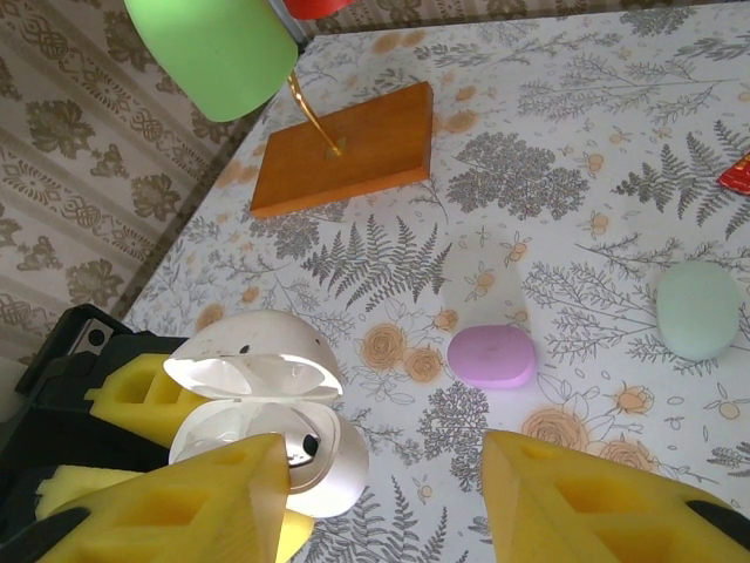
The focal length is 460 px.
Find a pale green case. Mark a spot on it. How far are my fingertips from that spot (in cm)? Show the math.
Where the fingertips would meet: pixel (384, 455), depth: about 9.3 cm
Pale green case: pixel (700, 309), depth: about 26.4 cm
Ahead = object depth - fingertip depth = 26.4 - 9.3 = 17.1 cm
Right of the fingertips: about 18.7 cm
Down from the fingertips: about -1.9 cm
Distance = sqrt(ahead^2 + right^2 + down^2) = sqrt(17.1^2 + 18.7^2 + (-1.9)^2) = 25.4 cm
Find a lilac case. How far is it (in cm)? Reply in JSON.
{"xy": [491, 355], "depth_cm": 30.7}
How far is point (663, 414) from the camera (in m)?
0.270
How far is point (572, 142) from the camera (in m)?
0.387
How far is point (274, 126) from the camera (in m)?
0.614
